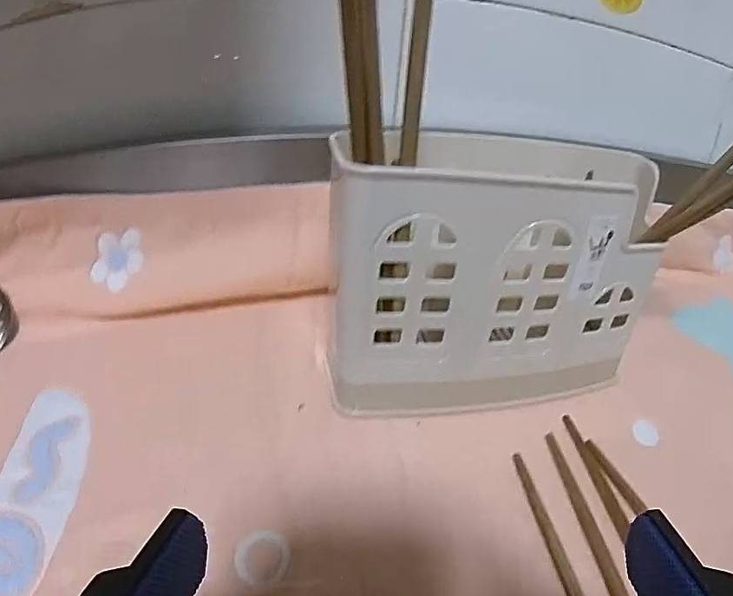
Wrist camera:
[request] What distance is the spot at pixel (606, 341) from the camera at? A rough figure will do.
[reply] 30 cm
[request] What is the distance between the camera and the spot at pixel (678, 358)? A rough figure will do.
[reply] 36 cm
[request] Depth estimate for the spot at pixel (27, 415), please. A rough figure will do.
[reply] 28 cm
